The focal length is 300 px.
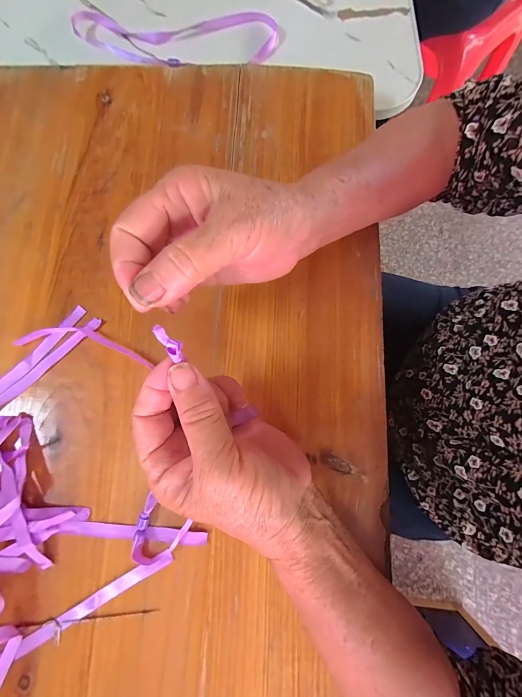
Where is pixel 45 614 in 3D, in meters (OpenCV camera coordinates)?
(-0.163, 0.200, 0.234)

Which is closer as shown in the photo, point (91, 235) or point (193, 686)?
point (193, 686)

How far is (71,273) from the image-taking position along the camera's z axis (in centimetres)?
28.0

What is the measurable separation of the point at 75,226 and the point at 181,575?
31.9 cm

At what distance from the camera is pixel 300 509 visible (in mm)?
168

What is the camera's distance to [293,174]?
0.291 meters

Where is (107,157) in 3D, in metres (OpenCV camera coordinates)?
(-0.153, -0.192, 0.302)

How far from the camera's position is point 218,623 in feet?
0.747

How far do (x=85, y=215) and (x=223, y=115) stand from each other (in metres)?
0.171

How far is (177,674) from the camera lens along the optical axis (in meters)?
0.223

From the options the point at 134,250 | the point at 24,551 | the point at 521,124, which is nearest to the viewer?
the point at 134,250

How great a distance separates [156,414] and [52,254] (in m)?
0.219

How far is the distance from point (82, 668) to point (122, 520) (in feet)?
0.331

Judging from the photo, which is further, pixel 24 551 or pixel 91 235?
pixel 91 235

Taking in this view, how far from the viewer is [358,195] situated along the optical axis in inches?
7.99

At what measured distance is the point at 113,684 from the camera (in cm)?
22.3

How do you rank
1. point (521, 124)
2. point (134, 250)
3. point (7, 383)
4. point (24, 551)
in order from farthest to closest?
point (7, 383)
point (24, 551)
point (521, 124)
point (134, 250)

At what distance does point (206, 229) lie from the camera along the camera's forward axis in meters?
0.143

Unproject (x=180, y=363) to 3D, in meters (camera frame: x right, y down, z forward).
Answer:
(-0.042, 0.008, 0.160)

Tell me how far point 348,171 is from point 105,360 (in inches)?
9.60

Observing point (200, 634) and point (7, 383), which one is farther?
point (7, 383)

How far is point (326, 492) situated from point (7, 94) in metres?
0.515

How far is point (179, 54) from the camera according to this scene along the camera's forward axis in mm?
372
